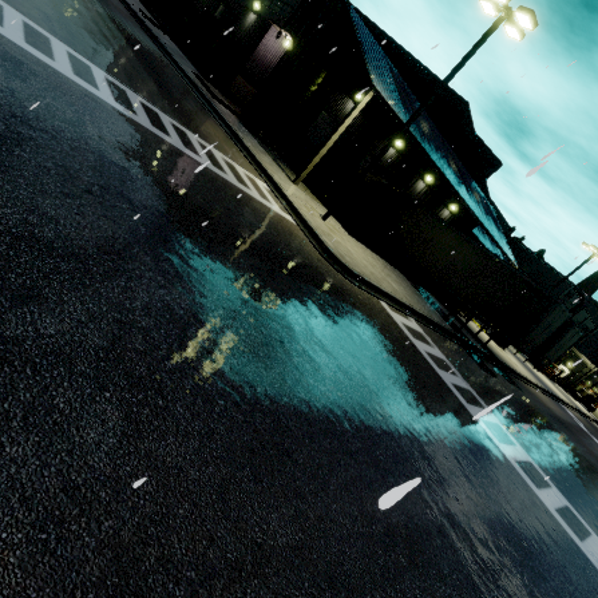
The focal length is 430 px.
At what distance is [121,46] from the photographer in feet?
57.3

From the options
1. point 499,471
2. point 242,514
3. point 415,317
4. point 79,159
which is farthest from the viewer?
point 415,317

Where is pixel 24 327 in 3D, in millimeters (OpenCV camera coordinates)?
(-2325, 240, 3512)

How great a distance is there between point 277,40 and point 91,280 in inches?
1076

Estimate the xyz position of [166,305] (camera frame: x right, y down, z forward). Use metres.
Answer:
(-1.68, 0.09, 5.33)

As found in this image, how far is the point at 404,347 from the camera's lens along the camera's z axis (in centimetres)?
1293

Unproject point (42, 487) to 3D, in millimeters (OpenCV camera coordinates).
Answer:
(-1664, 1221, 2645)

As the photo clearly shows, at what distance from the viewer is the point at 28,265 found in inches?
162

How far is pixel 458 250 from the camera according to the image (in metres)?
23.5

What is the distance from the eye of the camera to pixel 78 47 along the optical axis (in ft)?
40.0

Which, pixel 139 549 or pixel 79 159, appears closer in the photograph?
pixel 139 549

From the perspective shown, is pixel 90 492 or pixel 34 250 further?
pixel 34 250

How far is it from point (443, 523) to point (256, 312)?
4259 mm

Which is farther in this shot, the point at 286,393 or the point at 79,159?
the point at 79,159

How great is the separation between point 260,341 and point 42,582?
14.2 ft

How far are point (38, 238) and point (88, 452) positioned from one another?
2.63m

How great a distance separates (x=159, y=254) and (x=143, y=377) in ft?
8.68

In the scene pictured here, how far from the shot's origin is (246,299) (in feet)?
23.9

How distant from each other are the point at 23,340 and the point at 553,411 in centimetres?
3426

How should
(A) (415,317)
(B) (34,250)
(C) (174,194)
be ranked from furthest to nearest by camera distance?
(A) (415,317)
(C) (174,194)
(B) (34,250)

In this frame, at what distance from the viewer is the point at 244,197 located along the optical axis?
12.8m

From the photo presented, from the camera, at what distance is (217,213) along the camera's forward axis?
32.0ft

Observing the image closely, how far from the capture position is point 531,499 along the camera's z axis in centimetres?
1032
